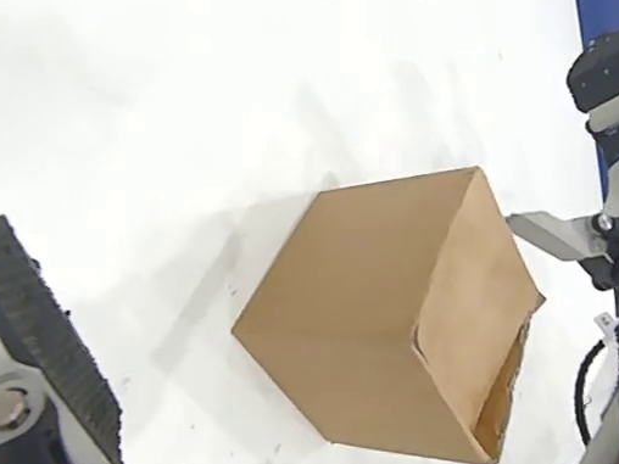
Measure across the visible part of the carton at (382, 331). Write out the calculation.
Physical size ≈ 11.7 cm
Opposite edges: (351, 446), (426, 175)
Apparent size = √((426 - 351)² + (446 - 175)²) = 281 px
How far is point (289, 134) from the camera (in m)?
0.26
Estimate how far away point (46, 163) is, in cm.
16.5
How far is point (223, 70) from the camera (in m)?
0.22
